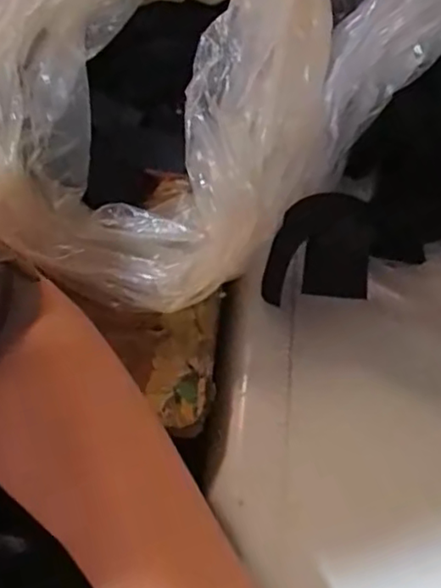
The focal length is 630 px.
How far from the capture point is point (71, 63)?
1.414 feet

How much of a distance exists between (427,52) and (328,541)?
0.312 meters

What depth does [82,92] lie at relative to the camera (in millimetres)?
430

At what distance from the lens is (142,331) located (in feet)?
1.308

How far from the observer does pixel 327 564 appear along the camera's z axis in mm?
345

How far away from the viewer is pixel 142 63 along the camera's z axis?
46.0 centimetres

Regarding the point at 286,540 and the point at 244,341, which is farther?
the point at 244,341

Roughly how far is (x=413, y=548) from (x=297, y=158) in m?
0.237

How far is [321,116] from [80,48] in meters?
0.175

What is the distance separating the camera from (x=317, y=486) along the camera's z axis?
36.6cm

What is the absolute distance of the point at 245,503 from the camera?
357 mm

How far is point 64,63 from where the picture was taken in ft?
1.407

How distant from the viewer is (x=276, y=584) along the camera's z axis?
339 mm

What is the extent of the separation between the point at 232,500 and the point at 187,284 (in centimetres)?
12.4

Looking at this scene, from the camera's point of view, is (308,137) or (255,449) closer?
(255,449)

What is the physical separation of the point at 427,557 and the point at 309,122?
0.265m

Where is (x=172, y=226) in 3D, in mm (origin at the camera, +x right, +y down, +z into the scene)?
(-31, -44, 397)

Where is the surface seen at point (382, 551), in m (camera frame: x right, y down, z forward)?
(0.083, 0.133, 0.349)

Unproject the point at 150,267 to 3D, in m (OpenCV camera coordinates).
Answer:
(-0.044, -0.017, 0.388)

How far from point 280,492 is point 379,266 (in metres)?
0.154

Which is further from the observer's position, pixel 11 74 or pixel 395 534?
pixel 11 74
